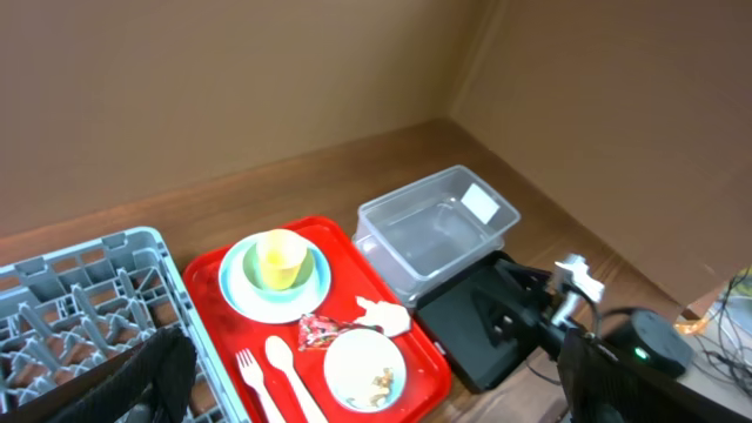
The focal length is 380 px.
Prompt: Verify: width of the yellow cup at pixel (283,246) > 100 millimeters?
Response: no

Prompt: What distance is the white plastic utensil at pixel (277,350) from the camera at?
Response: 578 millimeters

